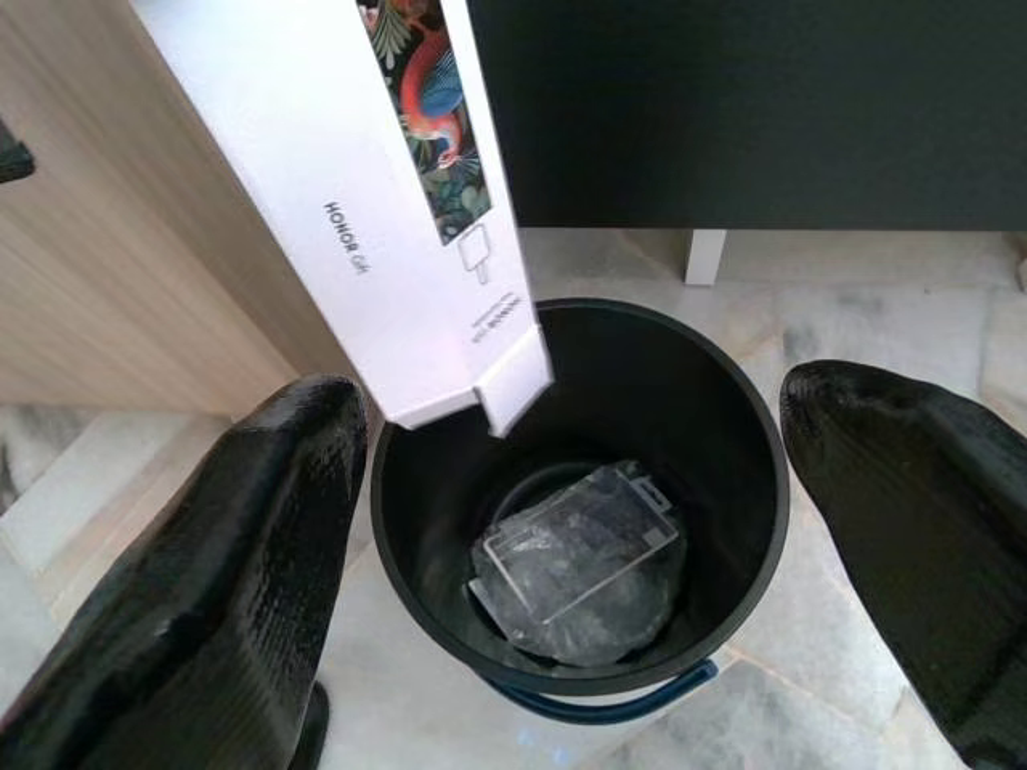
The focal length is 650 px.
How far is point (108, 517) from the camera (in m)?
0.788
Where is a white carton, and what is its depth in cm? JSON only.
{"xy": [332, 103], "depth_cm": 23.5}
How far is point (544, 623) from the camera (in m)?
0.613
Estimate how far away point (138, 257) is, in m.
0.480
